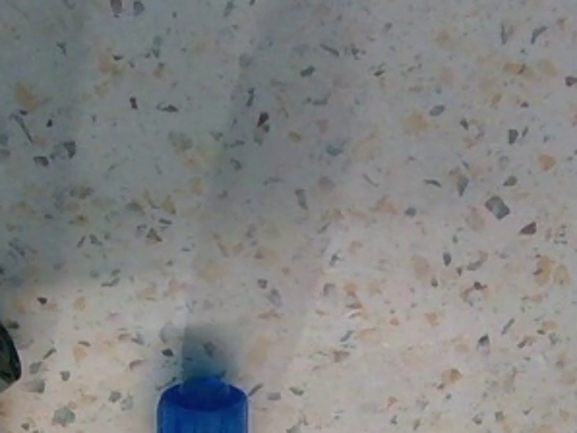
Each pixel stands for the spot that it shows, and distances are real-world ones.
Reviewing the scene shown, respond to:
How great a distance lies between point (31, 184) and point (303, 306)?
4.9cm

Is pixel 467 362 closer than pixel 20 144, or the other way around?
pixel 20 144

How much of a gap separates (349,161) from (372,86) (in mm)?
13

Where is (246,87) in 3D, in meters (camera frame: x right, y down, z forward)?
(-0.007, -0.020, 0.122)

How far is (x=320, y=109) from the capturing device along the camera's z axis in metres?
0.124

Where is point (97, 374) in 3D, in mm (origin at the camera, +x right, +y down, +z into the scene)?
(-32, 27, 126)

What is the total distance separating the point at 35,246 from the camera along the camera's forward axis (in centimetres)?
12.0

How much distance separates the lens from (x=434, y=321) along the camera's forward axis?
136 mm

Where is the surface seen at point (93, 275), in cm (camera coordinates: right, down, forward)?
(-3.2, 1.0, 12.3)

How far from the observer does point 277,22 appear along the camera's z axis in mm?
121

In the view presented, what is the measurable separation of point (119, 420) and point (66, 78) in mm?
58

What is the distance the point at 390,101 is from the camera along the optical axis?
0.415 ft

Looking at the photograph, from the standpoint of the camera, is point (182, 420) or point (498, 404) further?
point (498, 404)

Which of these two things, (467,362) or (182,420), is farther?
(467,362)

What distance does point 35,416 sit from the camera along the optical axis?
0.411ft

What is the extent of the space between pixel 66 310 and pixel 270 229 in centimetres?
3.6

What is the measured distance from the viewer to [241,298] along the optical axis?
12.8cm

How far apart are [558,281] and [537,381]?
2.0 cm

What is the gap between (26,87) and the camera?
11.5 centimetres

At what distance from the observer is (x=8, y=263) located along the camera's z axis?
0.120m

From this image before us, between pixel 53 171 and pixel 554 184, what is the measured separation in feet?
0.282
